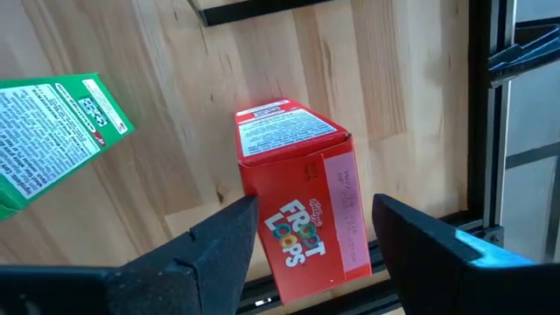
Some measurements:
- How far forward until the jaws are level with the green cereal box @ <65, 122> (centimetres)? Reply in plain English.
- The approach depth from the fingertips to the green cereal box @ <65, 122> is about 3.5 centimetres.
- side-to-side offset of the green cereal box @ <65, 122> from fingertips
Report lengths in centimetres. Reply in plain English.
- The TCP must translate sideways to align with the green cereal box @ <65, 122>, by 11.5 centimetres left.
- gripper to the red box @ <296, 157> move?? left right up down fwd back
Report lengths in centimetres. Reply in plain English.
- Expressed in the hand's own frame, the displacement to the red box @ <296, 157> is 0.7 centimetres left, 2.1 centimetres up and 0.2 centimetres back.
